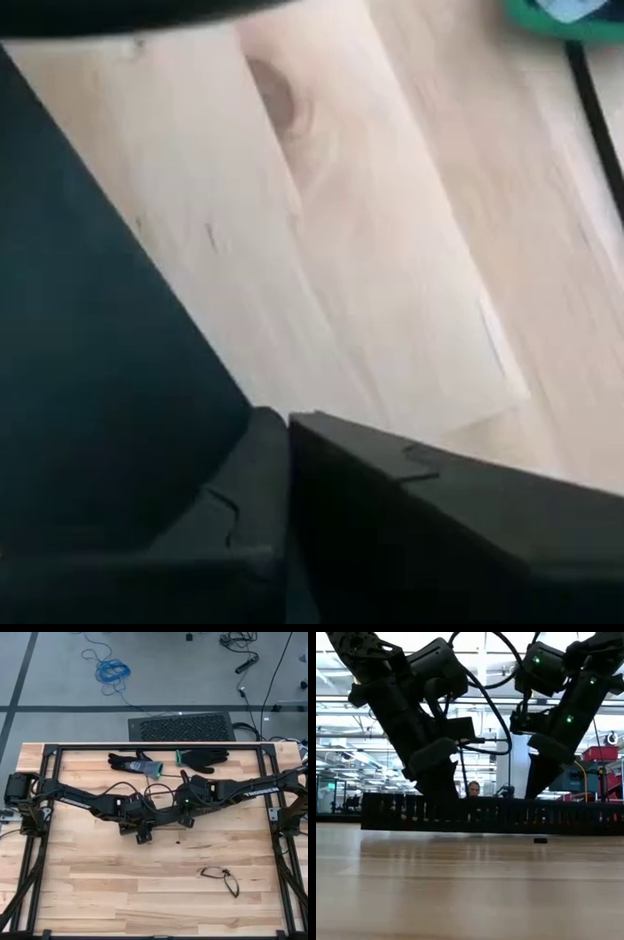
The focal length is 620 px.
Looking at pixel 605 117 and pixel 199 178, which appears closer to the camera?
pixel 199 178

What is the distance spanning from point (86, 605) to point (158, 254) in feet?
0.46

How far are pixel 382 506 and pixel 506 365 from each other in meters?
0.13

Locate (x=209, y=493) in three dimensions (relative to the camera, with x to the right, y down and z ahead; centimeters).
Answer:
(-1.2, 2.1, 7.2)

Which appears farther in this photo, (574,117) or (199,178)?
(574,117)

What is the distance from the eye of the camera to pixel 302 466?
0.09m

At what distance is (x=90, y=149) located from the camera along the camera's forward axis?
0.17 m

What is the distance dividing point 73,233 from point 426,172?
0.12 metres

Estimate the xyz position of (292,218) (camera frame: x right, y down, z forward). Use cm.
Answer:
(-0.6, -2.7, 18.0)

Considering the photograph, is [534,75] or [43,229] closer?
[43,229]

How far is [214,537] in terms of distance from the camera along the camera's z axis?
6.1 cm

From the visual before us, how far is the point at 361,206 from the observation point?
7.33 inches

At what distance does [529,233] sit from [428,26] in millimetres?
74

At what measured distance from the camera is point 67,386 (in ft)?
0.34

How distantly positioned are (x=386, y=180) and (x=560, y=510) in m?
0.14

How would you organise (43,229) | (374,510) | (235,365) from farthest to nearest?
(235,365)
(43,229)
(374,510)

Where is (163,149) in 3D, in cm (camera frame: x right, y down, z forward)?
(-4.2, -4.6, 17.3)

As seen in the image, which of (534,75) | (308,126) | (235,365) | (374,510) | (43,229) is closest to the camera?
(374,510)

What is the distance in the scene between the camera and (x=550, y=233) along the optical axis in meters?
0.20

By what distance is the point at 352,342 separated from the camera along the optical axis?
0.581 ft

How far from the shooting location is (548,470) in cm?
18.7

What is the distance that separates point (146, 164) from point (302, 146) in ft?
0.15

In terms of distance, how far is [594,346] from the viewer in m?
0.20
